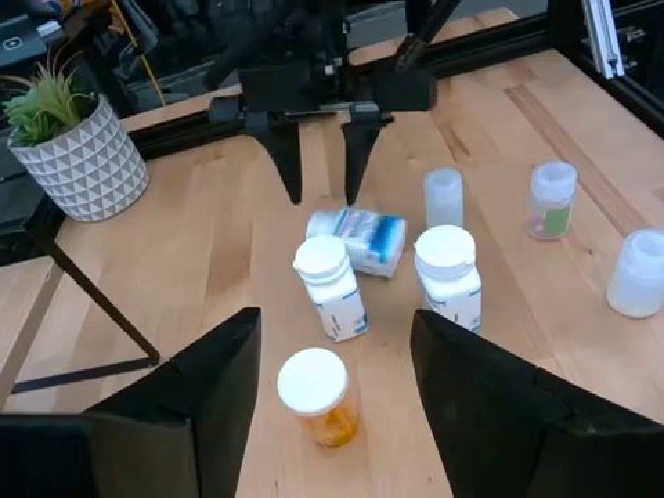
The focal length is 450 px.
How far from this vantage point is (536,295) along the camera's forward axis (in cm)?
37.0

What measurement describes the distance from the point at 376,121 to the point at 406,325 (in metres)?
0.166

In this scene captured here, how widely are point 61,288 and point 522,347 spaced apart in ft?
1.633

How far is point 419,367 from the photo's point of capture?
101 millimetres

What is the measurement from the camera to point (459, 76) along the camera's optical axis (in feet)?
2.105

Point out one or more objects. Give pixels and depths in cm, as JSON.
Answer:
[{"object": "orange bottle", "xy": [316, 394], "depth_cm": 27.8}]

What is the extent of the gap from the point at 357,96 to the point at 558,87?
347 millimetres

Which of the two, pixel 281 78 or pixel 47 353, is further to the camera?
pixel 47 353

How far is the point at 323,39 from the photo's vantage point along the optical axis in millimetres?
311

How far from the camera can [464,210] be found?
0.454 meters

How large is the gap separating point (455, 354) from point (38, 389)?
46.8 centimetres

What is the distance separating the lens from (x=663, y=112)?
0.486 meters

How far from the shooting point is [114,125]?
568 mm

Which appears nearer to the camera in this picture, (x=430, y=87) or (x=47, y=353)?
(x=430, y=87)

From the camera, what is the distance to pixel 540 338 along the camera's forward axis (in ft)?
1.127

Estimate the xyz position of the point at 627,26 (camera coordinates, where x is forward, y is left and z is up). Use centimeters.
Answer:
(63.3, -39.6, 29.9)

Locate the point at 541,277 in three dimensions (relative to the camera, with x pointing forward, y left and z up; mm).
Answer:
(380, -171, -23)

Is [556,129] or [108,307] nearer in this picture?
[108,307]
